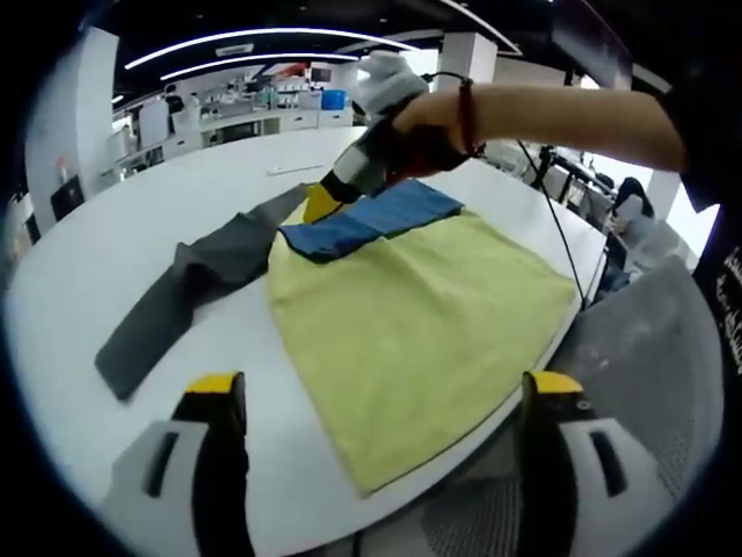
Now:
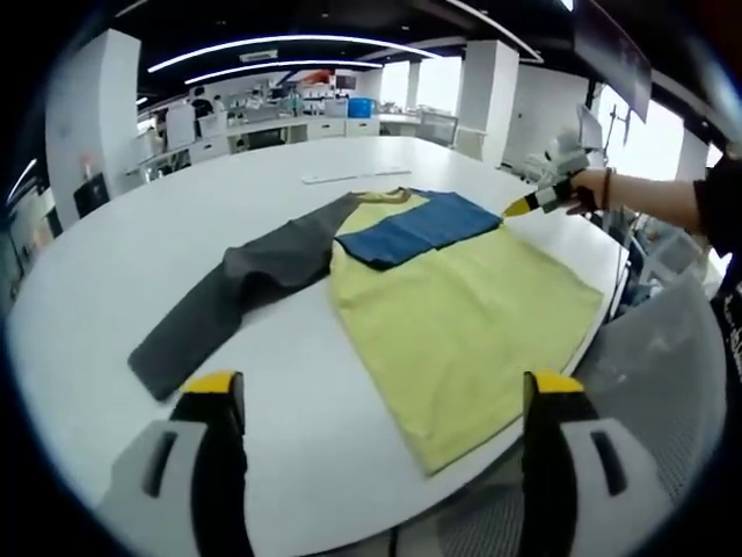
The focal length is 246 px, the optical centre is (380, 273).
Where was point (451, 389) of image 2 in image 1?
[392, 395]
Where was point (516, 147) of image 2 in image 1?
hidden
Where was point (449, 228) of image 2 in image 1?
[404, 215]
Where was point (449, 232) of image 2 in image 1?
[403, 220]
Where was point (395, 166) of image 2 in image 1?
hidden
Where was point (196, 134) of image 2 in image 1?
[169, 130]
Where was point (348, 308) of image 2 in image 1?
[282, 305]
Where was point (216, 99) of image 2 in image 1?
[192, 95]
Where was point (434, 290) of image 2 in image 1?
[380, 283]
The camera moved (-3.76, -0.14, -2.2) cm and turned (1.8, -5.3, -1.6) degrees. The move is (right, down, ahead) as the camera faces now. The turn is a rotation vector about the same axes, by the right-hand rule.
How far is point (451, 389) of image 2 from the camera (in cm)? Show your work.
Same point in image 1: (392, 395)
Lens distortion: too large to triangulate
Depth ≈ 18.1 cm
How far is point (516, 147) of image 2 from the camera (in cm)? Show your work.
Same point in image 1: hidden, so can't triangulate
Depth ≈ 418.9 cm
